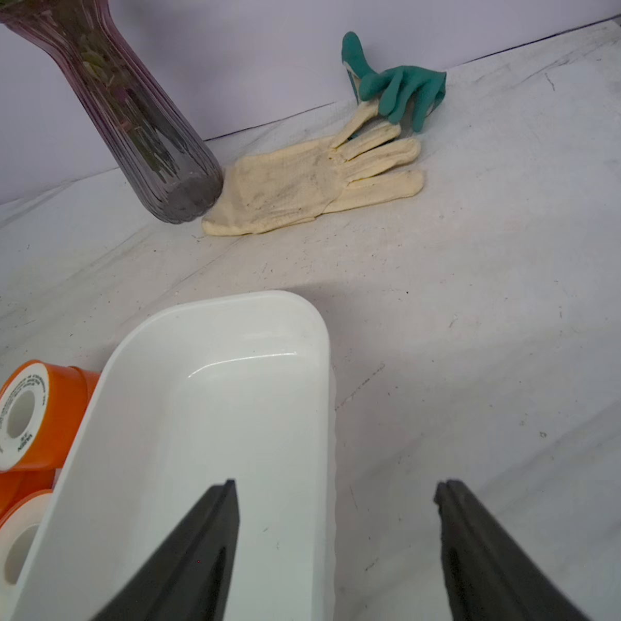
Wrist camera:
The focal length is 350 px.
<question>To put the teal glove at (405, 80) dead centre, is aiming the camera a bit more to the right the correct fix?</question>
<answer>yes</answer>
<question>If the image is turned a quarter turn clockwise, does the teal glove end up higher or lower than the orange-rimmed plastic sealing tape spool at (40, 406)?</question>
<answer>lower</answer>
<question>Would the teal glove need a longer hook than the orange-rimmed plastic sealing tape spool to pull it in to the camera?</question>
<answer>yes</answer>
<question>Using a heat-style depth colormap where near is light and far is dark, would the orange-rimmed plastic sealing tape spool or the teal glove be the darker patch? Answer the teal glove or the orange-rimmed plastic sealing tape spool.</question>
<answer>the teal glove</answer>
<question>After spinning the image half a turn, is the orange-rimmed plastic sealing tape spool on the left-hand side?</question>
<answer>no</answer>
